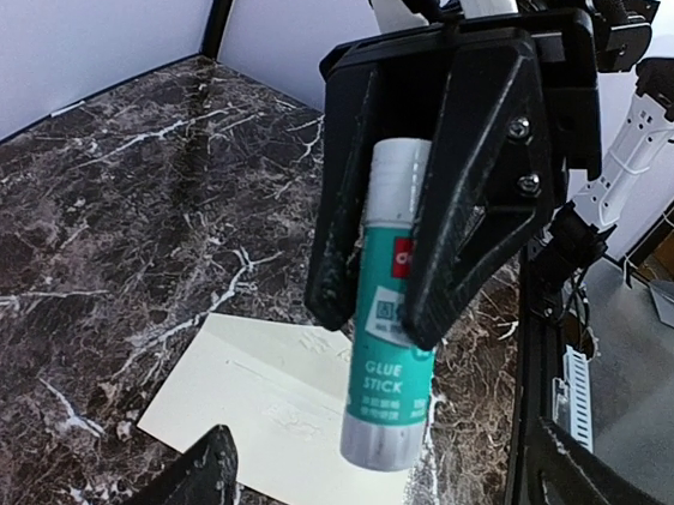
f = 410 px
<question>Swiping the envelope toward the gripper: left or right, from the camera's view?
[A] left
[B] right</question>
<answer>[B]</answer>
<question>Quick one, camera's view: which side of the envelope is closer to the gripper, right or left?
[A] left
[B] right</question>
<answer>[B]</answer>
